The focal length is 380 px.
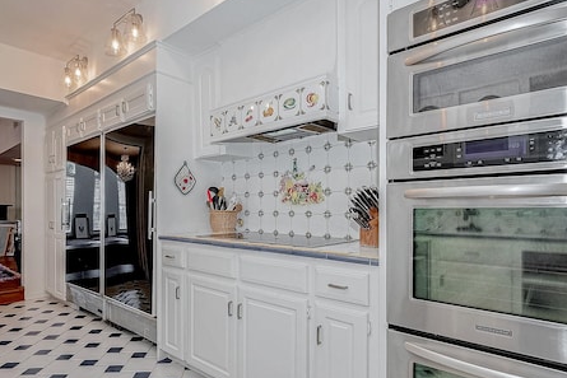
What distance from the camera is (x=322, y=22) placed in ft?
7.39

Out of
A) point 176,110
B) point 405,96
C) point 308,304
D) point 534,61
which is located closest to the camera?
point 534,61

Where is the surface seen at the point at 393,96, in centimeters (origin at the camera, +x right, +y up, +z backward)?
(43, 37, -156)

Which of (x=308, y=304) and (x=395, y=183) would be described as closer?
(x=395, y=183)

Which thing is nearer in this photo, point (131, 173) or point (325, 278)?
point (325, 278)

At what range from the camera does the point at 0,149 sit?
684 centimetres

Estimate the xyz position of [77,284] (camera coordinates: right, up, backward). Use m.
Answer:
(-2.22, -1.03, -3.87)

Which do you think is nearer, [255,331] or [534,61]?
[534,61]

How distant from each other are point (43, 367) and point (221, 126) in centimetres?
213

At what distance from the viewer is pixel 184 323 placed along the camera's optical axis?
2.50m

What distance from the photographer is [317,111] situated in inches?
83.1

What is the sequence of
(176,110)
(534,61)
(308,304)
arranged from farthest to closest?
(176,110) → (308,304) → (534,61)

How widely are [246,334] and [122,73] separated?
2.48m

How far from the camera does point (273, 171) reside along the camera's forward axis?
9.49ft

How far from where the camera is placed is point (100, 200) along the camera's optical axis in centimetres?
353

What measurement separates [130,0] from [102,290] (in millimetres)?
2570

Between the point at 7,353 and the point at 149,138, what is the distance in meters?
2.03

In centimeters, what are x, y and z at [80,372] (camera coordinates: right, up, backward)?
(-140, -127, -246)

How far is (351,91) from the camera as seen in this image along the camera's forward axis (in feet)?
6.99

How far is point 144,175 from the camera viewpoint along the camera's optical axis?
2.97 metres

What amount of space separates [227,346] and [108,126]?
233 centimetres

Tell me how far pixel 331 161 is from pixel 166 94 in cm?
140

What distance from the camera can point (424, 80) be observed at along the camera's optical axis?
1.49m
